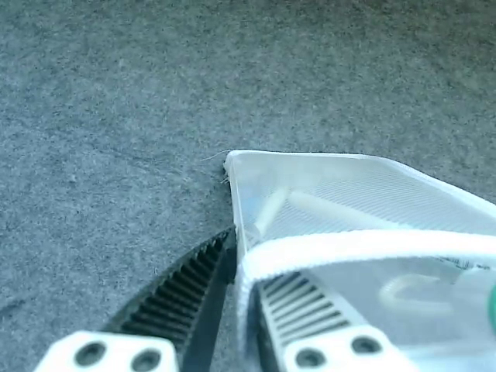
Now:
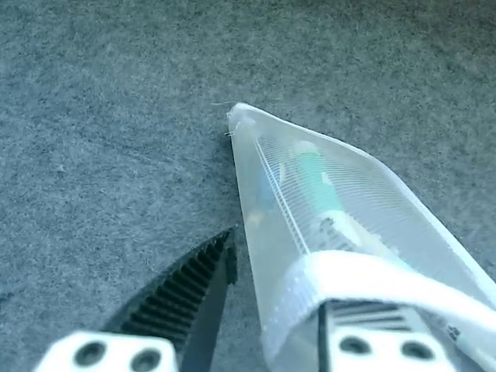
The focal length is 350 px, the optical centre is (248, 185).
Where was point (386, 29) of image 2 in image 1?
[388, 48]
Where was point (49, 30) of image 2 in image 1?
[65, 46]
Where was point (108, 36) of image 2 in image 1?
[121, 52]
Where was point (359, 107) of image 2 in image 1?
[362, 121]
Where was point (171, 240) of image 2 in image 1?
[179, 250]
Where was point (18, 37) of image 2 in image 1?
[34, 53]
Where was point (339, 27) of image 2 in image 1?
[343, 45]
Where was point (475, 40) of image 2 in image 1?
[474, 58]
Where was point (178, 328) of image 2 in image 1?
on the gripper
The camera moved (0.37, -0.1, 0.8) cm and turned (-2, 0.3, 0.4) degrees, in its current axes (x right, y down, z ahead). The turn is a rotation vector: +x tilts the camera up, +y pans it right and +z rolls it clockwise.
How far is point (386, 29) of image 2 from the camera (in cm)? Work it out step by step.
Same point in image 1: (388, 48)
Lens distortion: small
Corrected for the turn = (388, 48) rotated by (2, -0.3, -0.4) degrees = (387, 33)
Disparity in y = 33 − 29 = 4 px, too small to triangulate
Estimated depth ≈ 33.6 cm
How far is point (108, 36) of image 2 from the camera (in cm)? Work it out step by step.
Same point in image 1: (121, 52)
Lens distortion: small
Corrected for the turn = (121, 52) rotated by (2, -0.3, -0.4) degrees = (116, 38)
Disparity in x = 116 − 108 = 8 px, too small to triangulate
Estimated depth ≈ 31.5 cm
